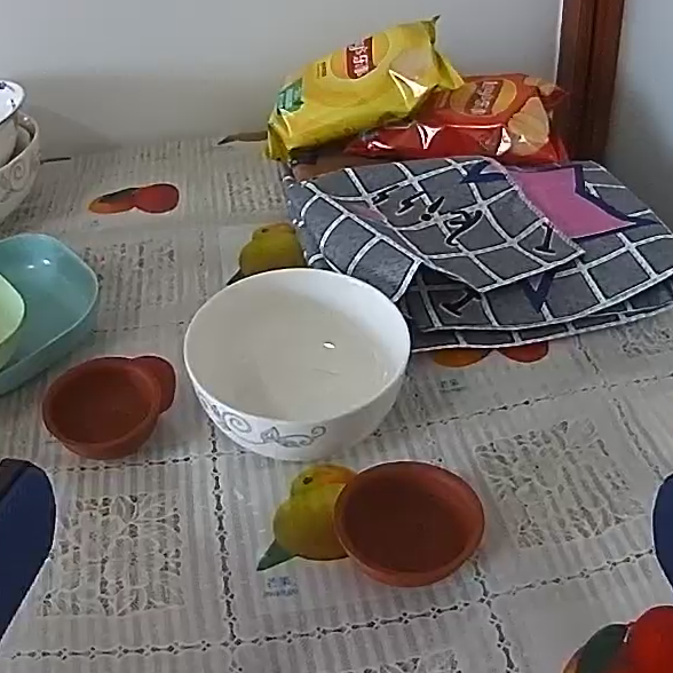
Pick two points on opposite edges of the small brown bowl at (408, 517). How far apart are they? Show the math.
Physical size ≈ 7.1 cm
Edge pixels: (335, 524), (484, 524)
Apparent size = 484 - 335 = 149 px
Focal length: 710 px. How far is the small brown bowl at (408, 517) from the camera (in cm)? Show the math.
Distance = focal length * physical size / apparent size = 710 * 7.1 / 149 = 33.8 cm
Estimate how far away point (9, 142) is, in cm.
56.4
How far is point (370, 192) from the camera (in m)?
0.54
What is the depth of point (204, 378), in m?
0.38
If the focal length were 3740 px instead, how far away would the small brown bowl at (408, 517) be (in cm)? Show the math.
Distance = focal length * physical size / apparent size = 3740 * 7.1 / 149 = 178.2 cm
